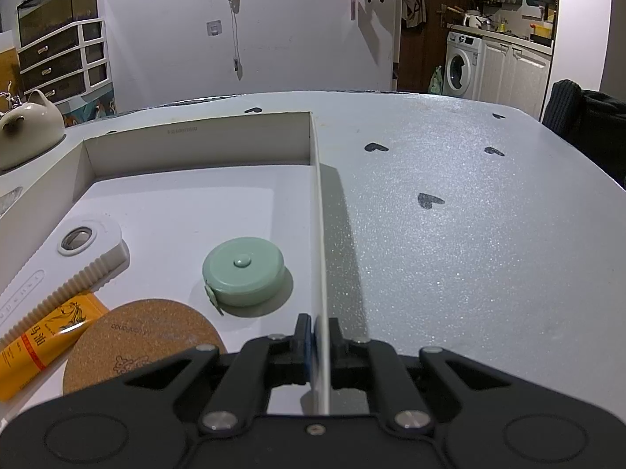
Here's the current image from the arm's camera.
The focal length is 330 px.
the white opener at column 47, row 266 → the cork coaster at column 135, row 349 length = 12.1 cm
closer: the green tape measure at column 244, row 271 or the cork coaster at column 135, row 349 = the cork coaster
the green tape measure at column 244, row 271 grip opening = 5.0 cm
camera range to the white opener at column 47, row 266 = 18.6 cm
